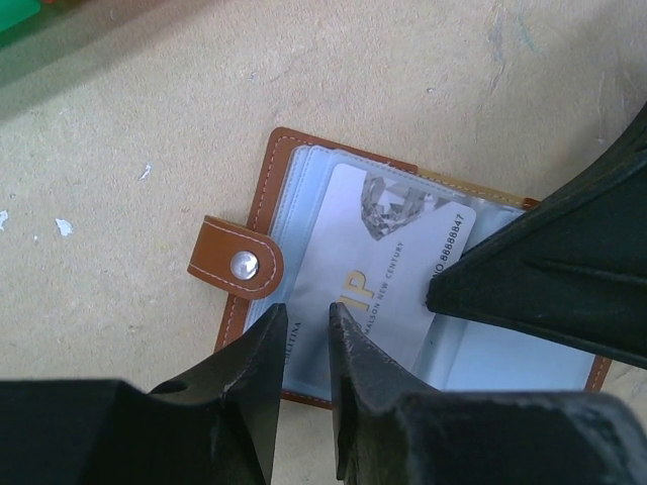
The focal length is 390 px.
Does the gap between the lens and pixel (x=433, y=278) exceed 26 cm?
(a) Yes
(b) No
b
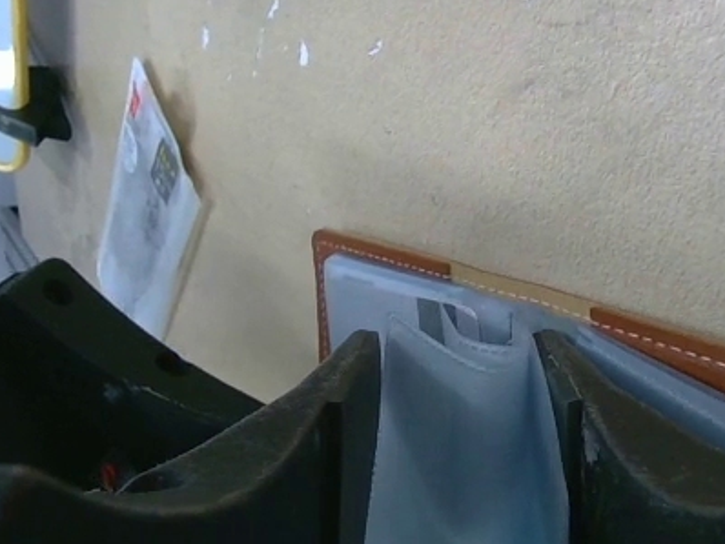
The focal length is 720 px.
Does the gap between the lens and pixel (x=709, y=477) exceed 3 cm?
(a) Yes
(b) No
a
